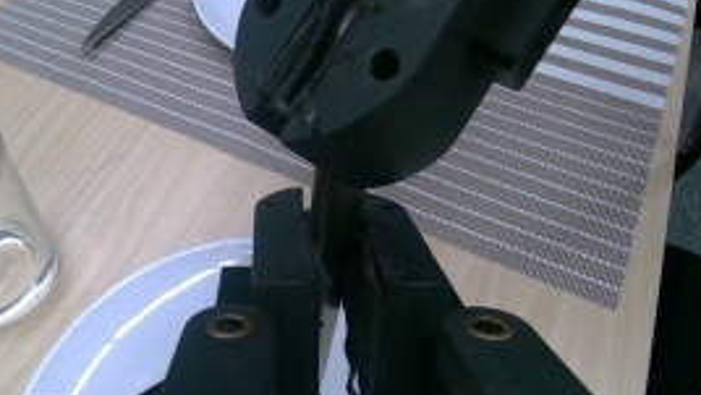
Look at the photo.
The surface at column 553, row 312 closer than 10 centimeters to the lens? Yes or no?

No.

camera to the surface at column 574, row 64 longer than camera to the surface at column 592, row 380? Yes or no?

Yes.

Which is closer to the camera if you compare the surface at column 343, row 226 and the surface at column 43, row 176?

surface at column 343, row 226

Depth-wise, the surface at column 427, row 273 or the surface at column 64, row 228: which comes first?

surface at column 427, row 273

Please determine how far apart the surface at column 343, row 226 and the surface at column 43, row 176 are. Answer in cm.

27.9

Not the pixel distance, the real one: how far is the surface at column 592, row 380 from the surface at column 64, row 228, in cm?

27.4

